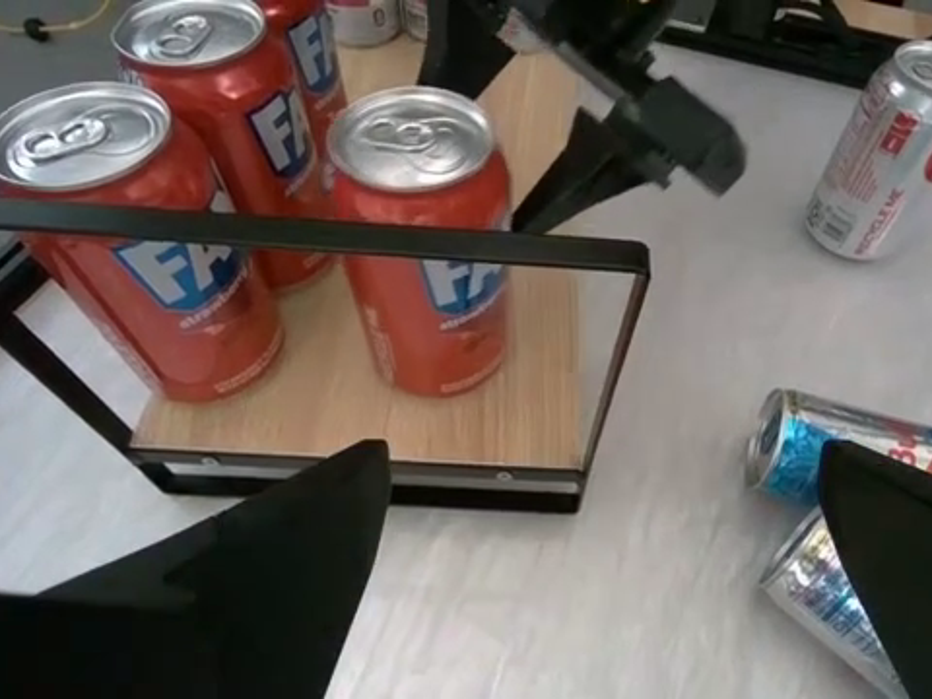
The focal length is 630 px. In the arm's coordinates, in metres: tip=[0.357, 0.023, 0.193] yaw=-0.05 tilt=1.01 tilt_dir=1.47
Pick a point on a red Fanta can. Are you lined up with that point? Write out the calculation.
Red Fanta can: pixel (200, 55)
Spot straight below the gripper: (529, 684)
Gap right in the image ≈ -0.131 m
Gap up in the image ≈ 0.171 m
Image right, in the arm's axes = (cos(yaw), sin(yaw)) = (cos(-0.05), sin(-0.05)) = (0.999, -0.050)
Image up, in the arm's axes = (-sin(yaw), cos(yaw)) = (0.050, 0.999)
Move = gap right * image right + gap up * image up = -0.131 * (0.999, -0.050) + 0.171 * (0.050, 0.999) = (-0.122, 0.177) m
Goal = tip + move = (0.357, 0.023) + (-0.122, 0.177) = (0.235, 0.200) m
Length of the move = sqrt((-0.122)^2 + 0.177^2) = 0.215 m
Lined up (within 0.02 m)? 0.215 >= 0.02, so no
